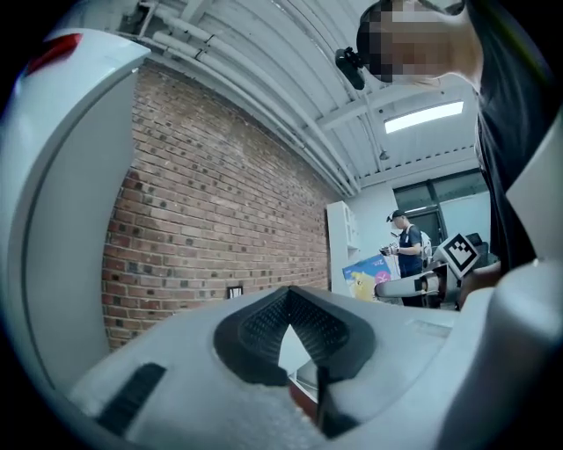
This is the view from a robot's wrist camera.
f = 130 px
Operator: i need the depth for pixel column 360, row 224
I need it in inches. Leave out the unit.
Robot: 106.3
Operator: How far into the scene is pixel column 166, row 243, counting from the camera, in inches? Leave out the unit.
Robot: 21.9
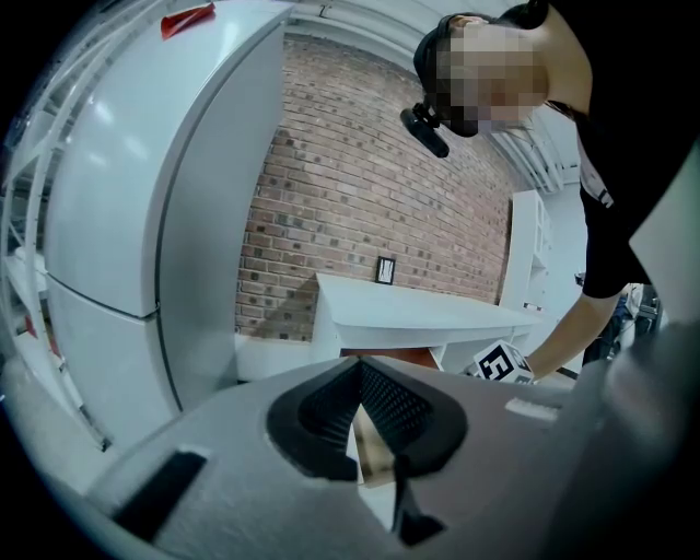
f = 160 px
Operator: i need the depth for pixel column 502, row 219
I need it in inches. Leave out the unit.
Robot: 51.2
Operator: How far into the scene is pixel column 343, row 138, counting from the camera, in inches? Leave out the unit.
Robot: 29.9
